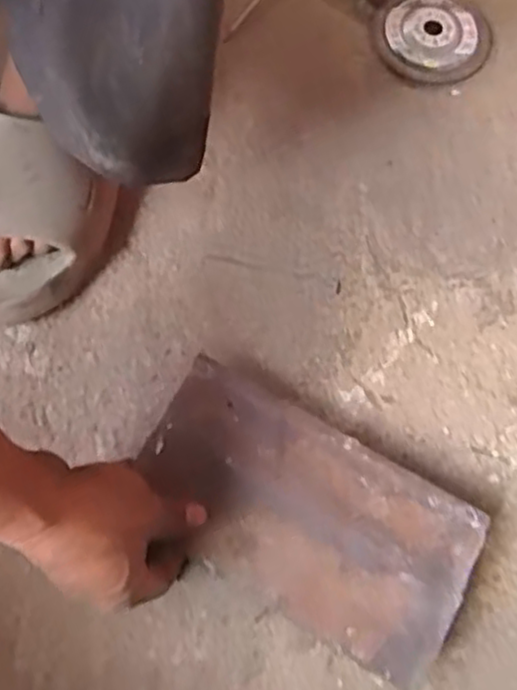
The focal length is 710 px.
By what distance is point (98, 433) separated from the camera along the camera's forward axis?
1.614 feet

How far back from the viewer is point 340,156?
0.543m

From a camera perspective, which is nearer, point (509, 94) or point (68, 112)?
point (68, 112)

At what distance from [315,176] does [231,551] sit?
0.277 m

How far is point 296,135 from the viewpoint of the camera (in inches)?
21.56

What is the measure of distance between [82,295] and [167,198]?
0.322 feet

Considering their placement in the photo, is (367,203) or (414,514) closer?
(414,514)

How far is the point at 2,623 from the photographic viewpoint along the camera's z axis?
463mm

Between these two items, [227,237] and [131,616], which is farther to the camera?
[227,237]

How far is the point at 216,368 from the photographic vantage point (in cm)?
48.3

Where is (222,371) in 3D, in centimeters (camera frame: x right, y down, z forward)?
(-2.5, 1.7, 48.2)

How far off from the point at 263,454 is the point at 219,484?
0.113 feet

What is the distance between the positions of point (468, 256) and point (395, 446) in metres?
0.153

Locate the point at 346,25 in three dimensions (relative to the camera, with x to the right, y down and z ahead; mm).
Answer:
(73, -264, 570)

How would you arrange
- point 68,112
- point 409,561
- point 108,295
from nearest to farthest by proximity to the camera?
1. point 68,112
2. point 409,561
3. point 108,295

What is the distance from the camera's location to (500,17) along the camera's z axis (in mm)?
574

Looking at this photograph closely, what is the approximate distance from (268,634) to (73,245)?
28.5 cm

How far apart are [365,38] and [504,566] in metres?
0.406

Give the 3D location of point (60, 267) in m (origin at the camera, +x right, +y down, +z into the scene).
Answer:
(-0.138, -0.054, 0.482)

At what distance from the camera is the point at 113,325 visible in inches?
19.95

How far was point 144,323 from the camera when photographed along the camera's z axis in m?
0.511

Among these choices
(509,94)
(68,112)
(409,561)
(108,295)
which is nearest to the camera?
(68,112)

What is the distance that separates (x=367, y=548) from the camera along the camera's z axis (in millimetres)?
462
